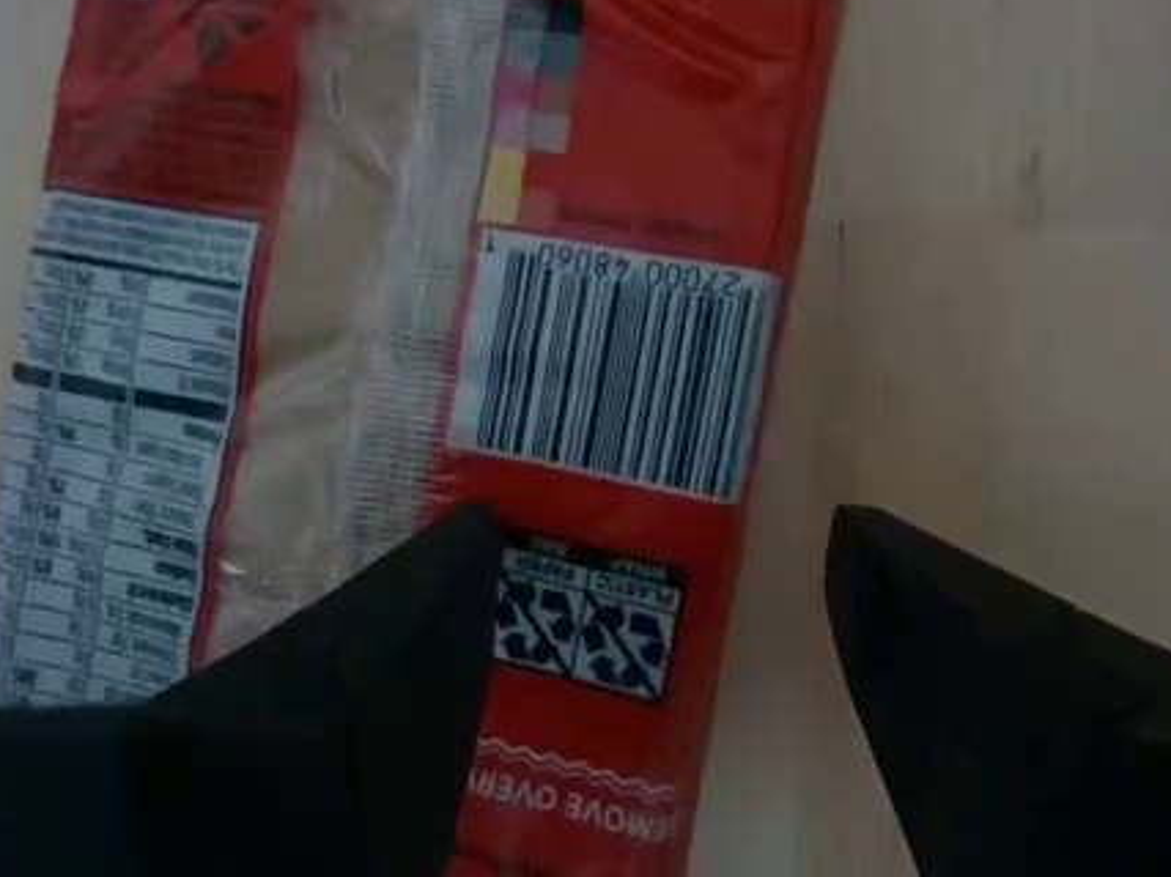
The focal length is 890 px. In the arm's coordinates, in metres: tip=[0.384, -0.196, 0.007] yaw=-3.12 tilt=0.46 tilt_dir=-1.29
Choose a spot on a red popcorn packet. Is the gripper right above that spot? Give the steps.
Red popcorn packet: at (615, 385)
Going straight down, the gripper lands at: (675, 547)
Error right in the picture ≈ -0.007 m
Error up in the picture ≈ 0.020 m
Picture right, in the arm's axes = (cos(yaw), sin(yaw)) = (cos(-3.12), sin(-3.12)) = (-1.000, -0.022)
Picture up, in the arm's axes = (-sin(yaw), cos(yaw)) = (0.022, -1.000)
Move = error right × picture right + error up × picture up = -0.007 × (-1.000, -0.022) + 0.020 × (0.022, -1.000) = (0.007, -0.020) m
New position = tip + move = (0.384, -0.196) + (0.007, -0.020) = (0.391, -0.216) m
Distance to move = √(0.007² + (-0.020)²) = 0.021 m
Lined up (within 0.02 m)? 0.021 ≥ 0.02, so no
